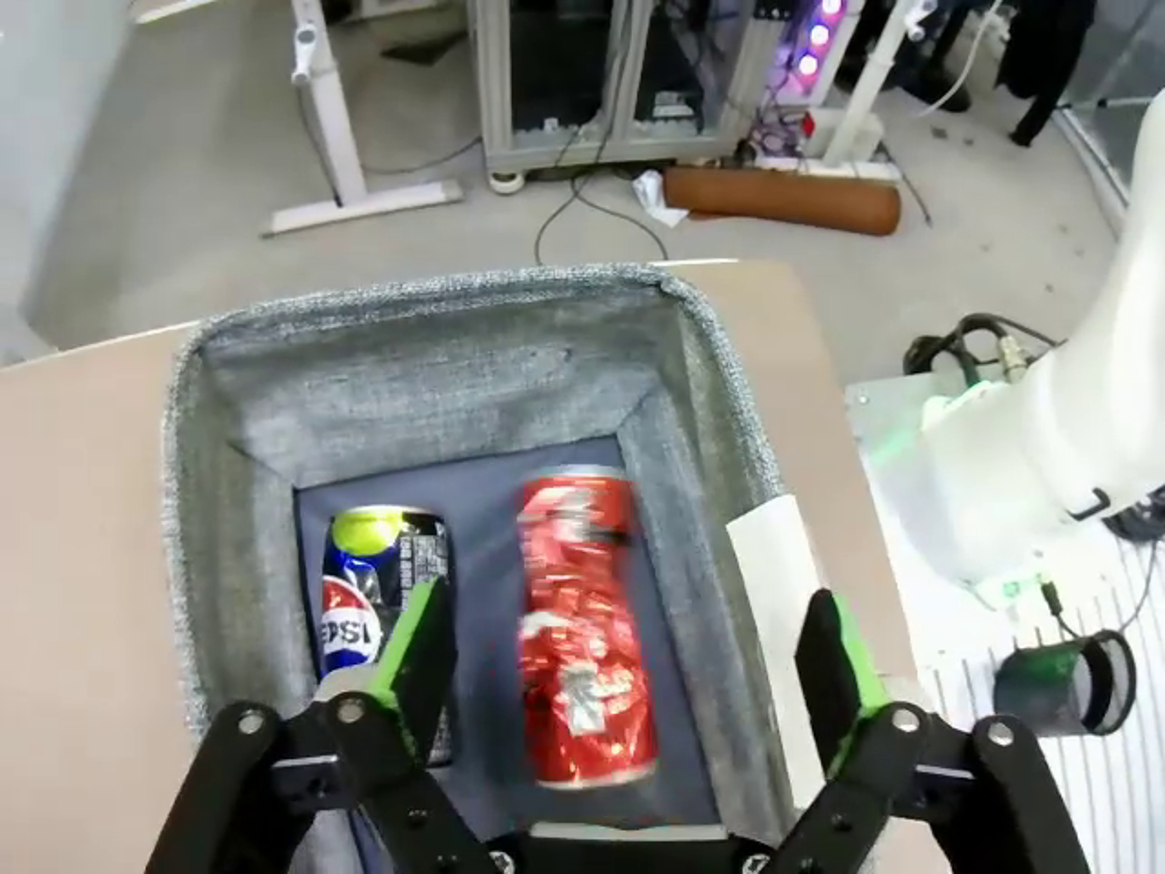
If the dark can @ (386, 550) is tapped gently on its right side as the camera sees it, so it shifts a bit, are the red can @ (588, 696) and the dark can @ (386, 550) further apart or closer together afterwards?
further apart

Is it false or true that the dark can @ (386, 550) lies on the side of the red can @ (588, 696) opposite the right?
true

